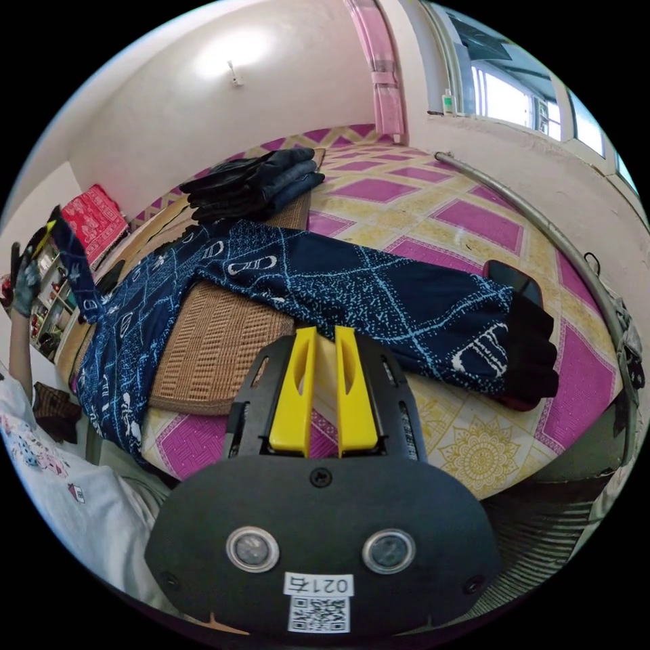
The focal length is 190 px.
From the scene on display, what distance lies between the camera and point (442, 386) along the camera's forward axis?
0.182 metres

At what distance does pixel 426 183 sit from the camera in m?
0.505

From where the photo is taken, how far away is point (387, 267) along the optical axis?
0.288 meters

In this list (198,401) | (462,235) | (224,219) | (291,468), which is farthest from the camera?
(224,219)

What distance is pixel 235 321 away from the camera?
0.276 meters

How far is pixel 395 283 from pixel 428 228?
20.7cm

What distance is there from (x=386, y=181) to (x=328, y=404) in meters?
0.731

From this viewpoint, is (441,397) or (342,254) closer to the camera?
(441,397)

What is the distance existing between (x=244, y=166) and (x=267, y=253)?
0.283 meters

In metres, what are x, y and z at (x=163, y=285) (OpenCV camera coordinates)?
(-0.431, -0.118, 0.386)

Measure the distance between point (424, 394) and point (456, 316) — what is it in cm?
10.3

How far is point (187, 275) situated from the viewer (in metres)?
0.362

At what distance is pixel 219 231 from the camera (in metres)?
0.445

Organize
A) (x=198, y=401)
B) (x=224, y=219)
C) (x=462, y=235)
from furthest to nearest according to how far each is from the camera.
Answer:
1. (x=224, y=219)
2. (x=462, y=235)
3. (x=198, y=401)

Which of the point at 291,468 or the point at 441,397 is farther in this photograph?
the point at 441,397

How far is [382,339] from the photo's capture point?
210mm

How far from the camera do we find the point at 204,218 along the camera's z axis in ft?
1.594

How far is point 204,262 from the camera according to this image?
1.243 feet

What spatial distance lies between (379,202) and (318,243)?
261 mm

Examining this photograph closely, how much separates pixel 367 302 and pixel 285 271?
0.149m

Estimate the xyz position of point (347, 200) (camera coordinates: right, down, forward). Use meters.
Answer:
(0.058, -0.372, 0.473)

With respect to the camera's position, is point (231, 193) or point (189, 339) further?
point (231, 193)

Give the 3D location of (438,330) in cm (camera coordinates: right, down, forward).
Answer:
(13.5, -0.1, 21.1)
